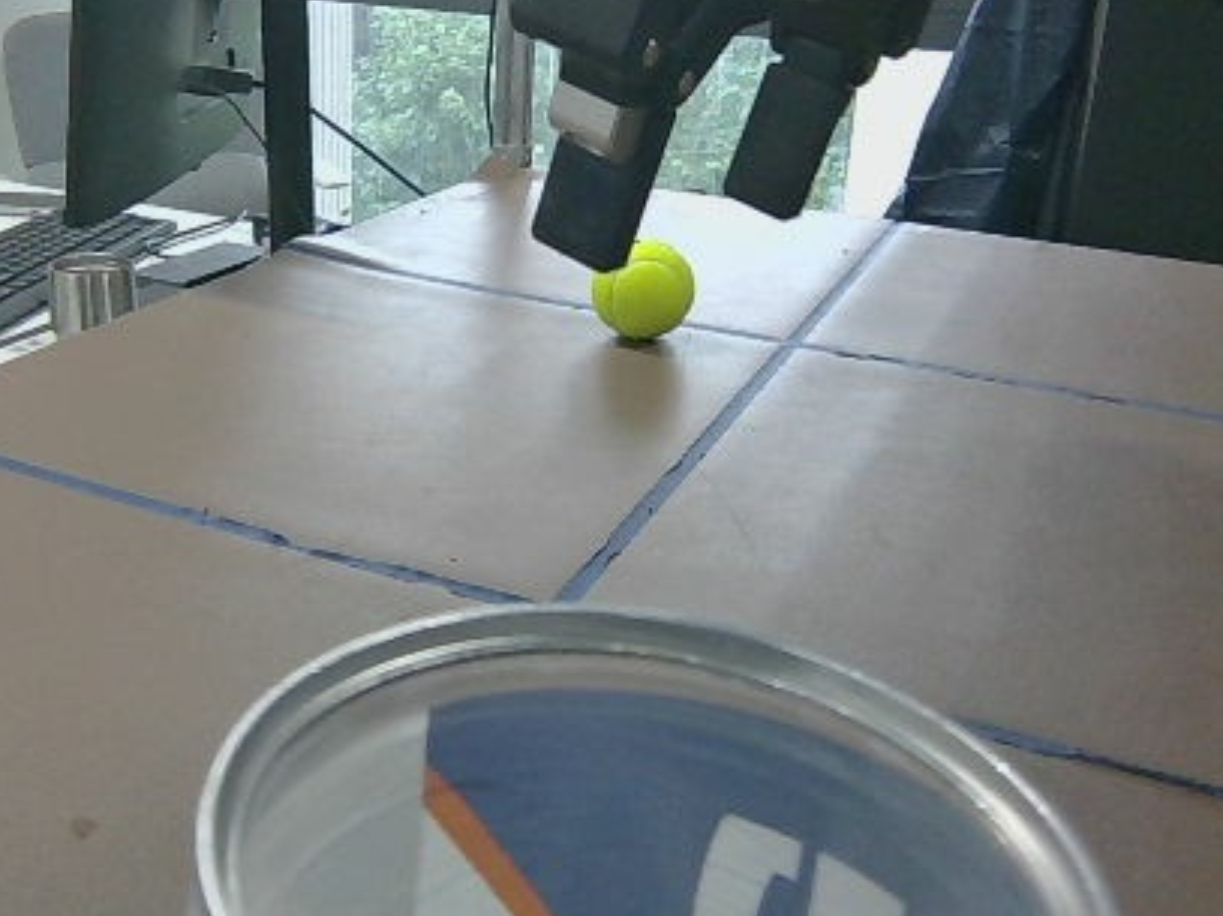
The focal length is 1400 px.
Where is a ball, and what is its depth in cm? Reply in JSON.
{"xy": [644, 298], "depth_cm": 88.7}
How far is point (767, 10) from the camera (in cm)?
33.4
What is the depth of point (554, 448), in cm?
74.0
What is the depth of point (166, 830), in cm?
43.6
